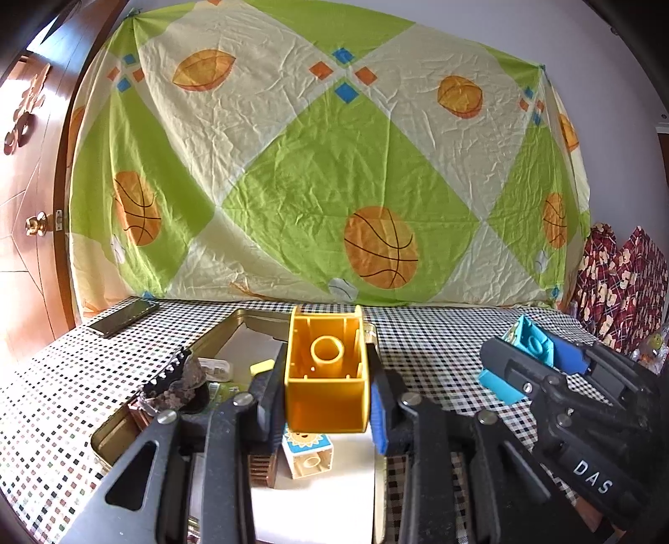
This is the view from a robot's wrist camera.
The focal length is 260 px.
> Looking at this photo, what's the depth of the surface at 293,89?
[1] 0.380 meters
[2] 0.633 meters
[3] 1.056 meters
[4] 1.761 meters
[1]
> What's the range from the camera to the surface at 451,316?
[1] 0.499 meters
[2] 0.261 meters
[1]
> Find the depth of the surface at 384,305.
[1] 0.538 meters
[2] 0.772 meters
[1]
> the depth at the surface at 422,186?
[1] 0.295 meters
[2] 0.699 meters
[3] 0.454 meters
[3]
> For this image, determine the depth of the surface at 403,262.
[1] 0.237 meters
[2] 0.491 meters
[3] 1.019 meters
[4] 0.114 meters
[2]
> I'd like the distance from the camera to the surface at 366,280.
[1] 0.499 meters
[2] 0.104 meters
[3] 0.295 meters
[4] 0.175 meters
[1]
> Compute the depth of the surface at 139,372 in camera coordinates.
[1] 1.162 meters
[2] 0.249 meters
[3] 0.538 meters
[2]
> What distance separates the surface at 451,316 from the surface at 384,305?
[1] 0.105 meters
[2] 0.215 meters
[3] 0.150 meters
[3]
